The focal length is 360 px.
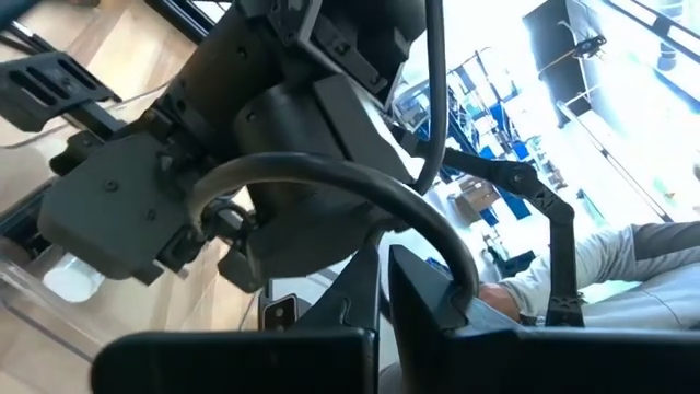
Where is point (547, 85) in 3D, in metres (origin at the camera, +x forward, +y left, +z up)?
(4.779, -2.653, 1.558)

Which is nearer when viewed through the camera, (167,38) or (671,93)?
(167,38)

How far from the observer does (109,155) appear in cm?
16.1

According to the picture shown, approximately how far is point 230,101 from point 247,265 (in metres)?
0.107

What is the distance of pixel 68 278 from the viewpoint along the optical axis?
0.731 feet

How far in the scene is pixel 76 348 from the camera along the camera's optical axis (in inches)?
9.09

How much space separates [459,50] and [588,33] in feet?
5.384

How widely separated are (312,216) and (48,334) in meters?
0.219

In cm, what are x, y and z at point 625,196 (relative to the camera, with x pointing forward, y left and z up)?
(457.7, -356.2, 5.4)

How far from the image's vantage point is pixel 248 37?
5.82 inches

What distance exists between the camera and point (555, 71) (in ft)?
15.483

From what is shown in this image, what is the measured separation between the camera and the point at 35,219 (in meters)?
0.224

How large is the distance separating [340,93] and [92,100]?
0.162 meters

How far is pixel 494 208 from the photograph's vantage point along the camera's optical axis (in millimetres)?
4808

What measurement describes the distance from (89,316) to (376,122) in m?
0.248

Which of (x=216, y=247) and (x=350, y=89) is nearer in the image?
(x=350, y=89)

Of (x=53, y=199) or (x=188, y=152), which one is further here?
(x=188, y=152)

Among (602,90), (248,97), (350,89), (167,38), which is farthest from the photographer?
(602,90)

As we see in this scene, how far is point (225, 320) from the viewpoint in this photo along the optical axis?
336 millimetres

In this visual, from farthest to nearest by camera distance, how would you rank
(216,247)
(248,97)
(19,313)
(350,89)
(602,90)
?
(602,90) > (216,247) > (19,313) > (248,97) > (350,89)

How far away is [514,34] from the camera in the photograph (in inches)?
179.92

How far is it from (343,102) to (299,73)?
24 millimetres

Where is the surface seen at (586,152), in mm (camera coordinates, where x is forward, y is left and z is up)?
(4734, -3161, 645)
